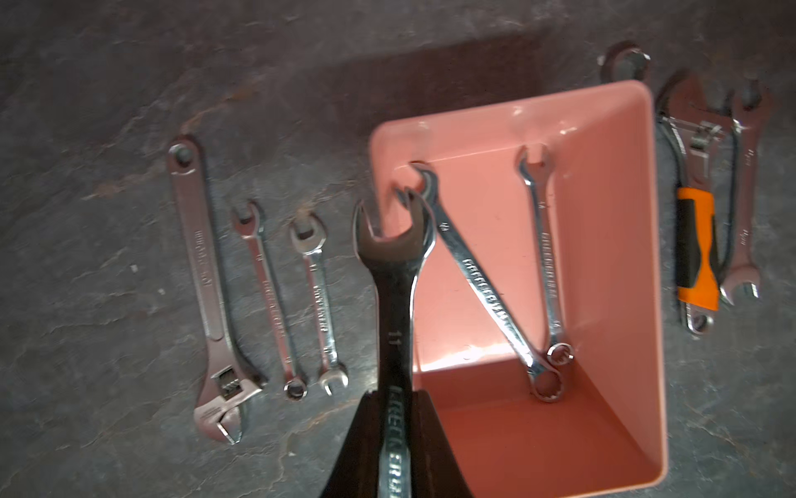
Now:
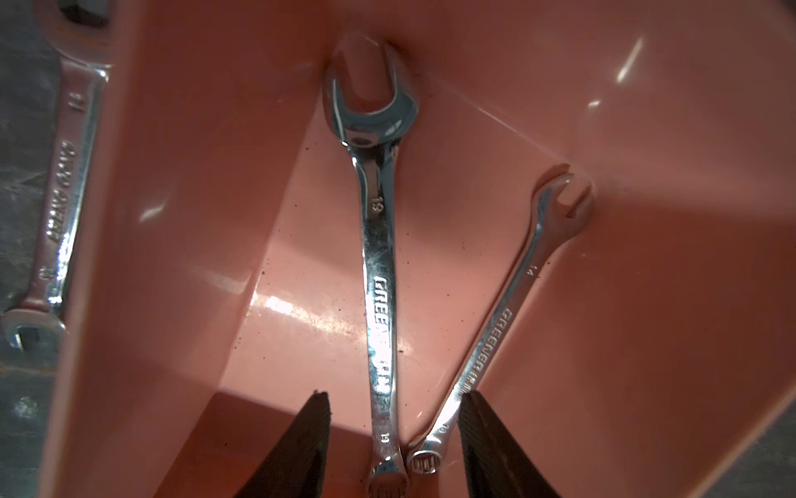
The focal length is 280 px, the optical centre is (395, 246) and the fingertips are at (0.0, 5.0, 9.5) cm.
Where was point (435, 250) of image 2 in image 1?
[484, 229]
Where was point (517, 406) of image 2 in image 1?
[586, 280]
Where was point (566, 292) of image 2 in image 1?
[570, 202]
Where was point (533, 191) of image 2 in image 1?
[514, 168]
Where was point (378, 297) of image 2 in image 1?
[471, 269]
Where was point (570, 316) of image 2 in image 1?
[578, 212]
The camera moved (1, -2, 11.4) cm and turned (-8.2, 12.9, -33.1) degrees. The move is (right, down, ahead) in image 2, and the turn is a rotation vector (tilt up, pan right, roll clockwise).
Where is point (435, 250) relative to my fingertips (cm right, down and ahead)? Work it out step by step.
In image 1: (484, 229)
Lens distortion: small, but non-square pixels can throw off triangulation
Estimated depth ≈ 13.8 cm
Right of the camera = (x − centre x) × depth / focal length = (435 − 395) × 13.8 / 280 = 2.0 cm
Down from the camera = (y − centre y) × depth / focal length = (250 − 246) × 13.8 / 280 = 0.2 cm
Offset = (right, down, depth) − fingertips = (2.0, 0.2, 13.8) − (0.0, 5.0, 9.5) = (2.0, -4.8, 4.3) cm
Between the fingers? no
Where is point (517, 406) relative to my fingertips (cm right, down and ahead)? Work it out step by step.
In image 1: (586, 280)
Lens distortion: small, but non-square pixels can throw off triangulation
Estimated depth ≈ 14.6 cm
Right of the camera ≈ 6.4 cm
Down from the camera ≈ 7.8 cm
Offset = (right, down, depth) − fingertips = (6.4, 7.8, 14.6) − (0.0, 5.0, 9.5) = (6.4, 2.8, 5.1) cm
Between the fingers? no
